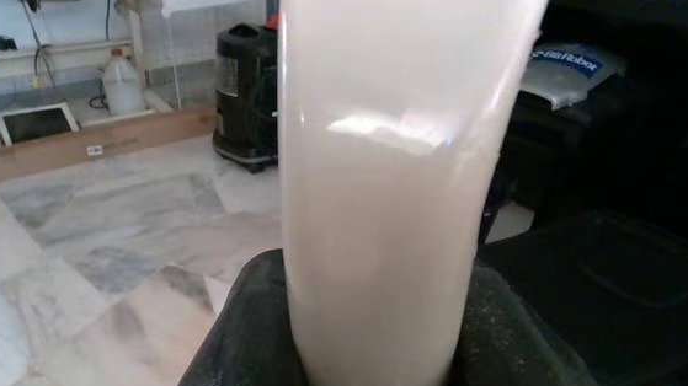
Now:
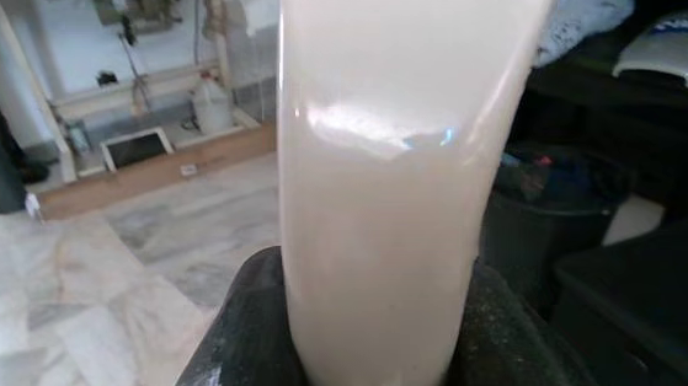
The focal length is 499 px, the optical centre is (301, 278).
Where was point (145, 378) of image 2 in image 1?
[40, 363]
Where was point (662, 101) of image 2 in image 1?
[535, 120]
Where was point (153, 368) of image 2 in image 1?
[48, 353]
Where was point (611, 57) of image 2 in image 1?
hidden
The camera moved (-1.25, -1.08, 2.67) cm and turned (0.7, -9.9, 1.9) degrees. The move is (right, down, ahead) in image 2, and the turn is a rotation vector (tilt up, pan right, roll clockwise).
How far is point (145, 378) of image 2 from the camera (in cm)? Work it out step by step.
Same point in image 1: (40, 363)
Lens distortion: small
Without the rotation = (40, 363) rotated by (-0.7, 9.9, -1.9) degrees = (144, 370)
Shift in y = 370 - 378 = -8 px, too small to triangulate
Depth ≈ 104.9 cm
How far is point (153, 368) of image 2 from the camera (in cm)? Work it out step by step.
Same point in image 1: (48, 353)
Lens distortion: small
Without the rotation = (48, 353) rotated by (-0.7, 9.9, -1.9) degrees = (151, 360)
Shift in y = 360 - 368 = -8 px, too small to triangulate
Depth ≈ 106.7 cm
